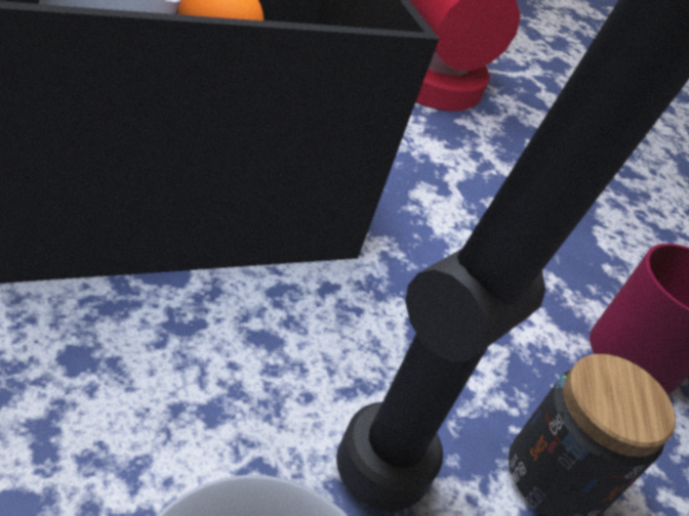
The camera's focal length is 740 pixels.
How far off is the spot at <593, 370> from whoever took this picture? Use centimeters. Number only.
49.2

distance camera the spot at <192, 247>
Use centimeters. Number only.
58.9

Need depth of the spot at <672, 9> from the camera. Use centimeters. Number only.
26.1

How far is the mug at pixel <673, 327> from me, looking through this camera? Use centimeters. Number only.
58.7

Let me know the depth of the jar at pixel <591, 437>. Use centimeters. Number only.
46.9

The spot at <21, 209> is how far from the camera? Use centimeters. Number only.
50.9

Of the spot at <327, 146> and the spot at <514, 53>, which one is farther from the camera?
spot at <514, 53>

